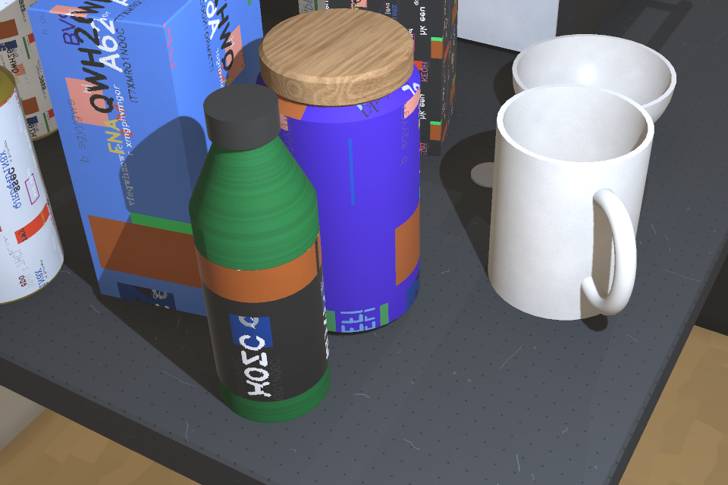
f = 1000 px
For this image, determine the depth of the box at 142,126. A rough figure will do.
Around 470 mm.
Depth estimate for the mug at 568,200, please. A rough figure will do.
Around 481 mm.
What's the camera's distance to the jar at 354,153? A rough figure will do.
Around 450 mm.
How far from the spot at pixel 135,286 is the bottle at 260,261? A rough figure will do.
Around 150 mm.
